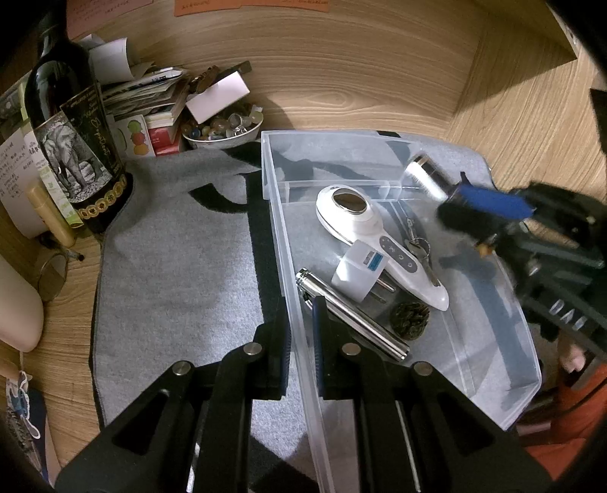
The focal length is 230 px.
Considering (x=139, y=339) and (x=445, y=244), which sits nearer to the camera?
(x=139, y=339)

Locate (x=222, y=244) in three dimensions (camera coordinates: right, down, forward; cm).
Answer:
(-7.2, -0.1, 19.9)

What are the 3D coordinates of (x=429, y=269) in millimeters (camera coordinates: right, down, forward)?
(115, 21, 189)

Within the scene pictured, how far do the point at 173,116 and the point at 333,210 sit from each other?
19.9 centimetres

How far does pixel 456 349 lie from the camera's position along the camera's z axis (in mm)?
162

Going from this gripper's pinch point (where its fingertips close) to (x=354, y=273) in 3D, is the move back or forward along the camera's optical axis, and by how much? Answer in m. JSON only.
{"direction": "forward", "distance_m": 0.023}

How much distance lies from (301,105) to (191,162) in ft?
0.668

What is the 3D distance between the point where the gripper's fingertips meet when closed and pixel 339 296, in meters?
0.045

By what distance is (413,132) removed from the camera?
16.19 inches

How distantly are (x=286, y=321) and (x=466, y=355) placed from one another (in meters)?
0.184

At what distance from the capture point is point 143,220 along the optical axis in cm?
19.6

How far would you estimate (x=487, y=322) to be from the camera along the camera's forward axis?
178 millimetres

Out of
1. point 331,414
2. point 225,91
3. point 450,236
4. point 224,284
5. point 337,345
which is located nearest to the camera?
point 337,345

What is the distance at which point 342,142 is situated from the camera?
199 mm

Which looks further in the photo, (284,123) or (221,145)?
(284,123)

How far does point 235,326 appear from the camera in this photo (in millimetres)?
160

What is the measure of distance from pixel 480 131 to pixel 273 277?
48.1 centimetres

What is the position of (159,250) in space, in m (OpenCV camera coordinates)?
(-0.131, 0.005, 0.185)

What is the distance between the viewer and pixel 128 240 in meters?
0.181

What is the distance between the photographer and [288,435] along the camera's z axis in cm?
11.8

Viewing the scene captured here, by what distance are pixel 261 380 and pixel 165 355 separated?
119 millimetres

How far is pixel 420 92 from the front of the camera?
0.334 meters

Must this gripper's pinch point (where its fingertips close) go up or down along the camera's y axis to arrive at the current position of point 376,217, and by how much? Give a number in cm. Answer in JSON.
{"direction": "up", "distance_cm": 5.9}

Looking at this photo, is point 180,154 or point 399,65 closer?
point 180,154

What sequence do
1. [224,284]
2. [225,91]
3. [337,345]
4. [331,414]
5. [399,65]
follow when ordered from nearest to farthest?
[337,345] → [331,414] → [224,284] → [225,91] → [399,65]

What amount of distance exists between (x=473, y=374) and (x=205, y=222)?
0.967 feet

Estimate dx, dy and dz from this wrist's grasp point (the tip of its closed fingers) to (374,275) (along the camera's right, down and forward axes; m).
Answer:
(0.048, -0.014, 0.020)
